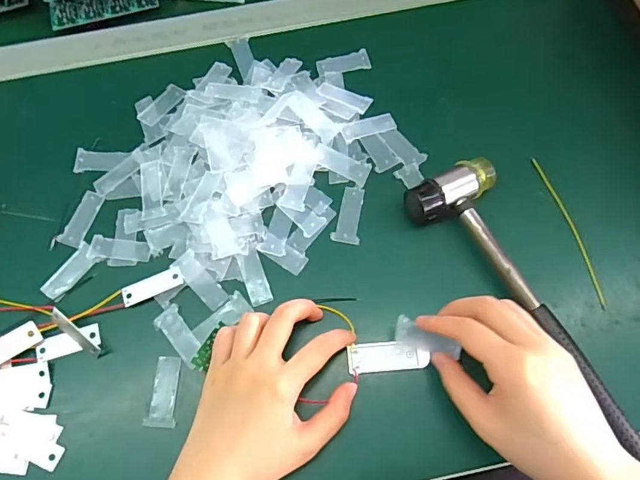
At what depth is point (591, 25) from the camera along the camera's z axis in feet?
1.454

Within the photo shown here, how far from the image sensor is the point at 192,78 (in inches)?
16.65

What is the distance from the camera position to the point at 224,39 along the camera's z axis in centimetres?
44.6

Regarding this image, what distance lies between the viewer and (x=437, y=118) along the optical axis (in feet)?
1.348

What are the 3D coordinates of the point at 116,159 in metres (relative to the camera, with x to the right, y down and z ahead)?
(-0.172, -0.068, 0.400)

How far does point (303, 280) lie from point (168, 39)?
27.5 centimetres

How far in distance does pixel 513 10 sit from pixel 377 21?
0.137m

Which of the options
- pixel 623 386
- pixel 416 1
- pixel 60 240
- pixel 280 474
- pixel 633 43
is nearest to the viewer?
pixel 280 474

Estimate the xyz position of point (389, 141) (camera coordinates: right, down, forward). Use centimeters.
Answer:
(5.9, -8.4, 40.1)

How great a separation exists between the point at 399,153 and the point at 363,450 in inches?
9.18

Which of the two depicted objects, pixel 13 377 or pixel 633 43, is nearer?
pixel 13 377

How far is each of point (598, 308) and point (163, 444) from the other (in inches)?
12.91

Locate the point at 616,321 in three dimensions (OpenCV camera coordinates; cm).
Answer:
(21.8, 5.9, 34.6)

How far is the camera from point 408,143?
399mm

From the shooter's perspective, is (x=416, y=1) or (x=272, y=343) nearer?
(x=272, y=343)

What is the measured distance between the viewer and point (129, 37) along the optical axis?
45.4 cm

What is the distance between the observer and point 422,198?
34.7 cm

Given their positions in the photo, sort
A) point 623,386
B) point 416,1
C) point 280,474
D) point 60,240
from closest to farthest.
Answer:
point 280,474 < point 623,386 < point 60,240 < point 416,1

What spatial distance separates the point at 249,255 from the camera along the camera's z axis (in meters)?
0.365

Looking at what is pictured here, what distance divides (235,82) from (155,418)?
285mm

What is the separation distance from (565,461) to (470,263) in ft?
0.491

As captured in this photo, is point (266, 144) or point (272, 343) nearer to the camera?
point (272, 343)

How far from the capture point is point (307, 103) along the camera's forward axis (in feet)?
1.315
